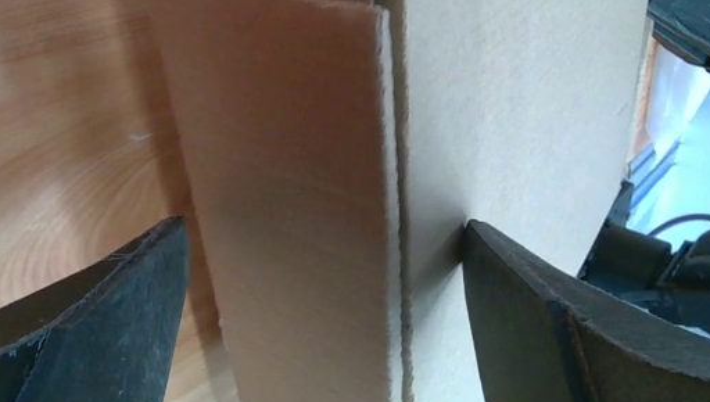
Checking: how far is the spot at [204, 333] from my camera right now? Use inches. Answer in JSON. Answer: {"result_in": 8.8}
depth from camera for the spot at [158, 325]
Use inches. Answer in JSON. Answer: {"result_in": 4.8}
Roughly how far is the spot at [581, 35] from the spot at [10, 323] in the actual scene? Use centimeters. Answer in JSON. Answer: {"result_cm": 19.9}
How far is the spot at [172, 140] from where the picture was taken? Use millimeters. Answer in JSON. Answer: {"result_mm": 184}
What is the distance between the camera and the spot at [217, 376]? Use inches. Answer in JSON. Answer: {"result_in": 9.3}
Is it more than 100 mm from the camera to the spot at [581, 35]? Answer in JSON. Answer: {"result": true}
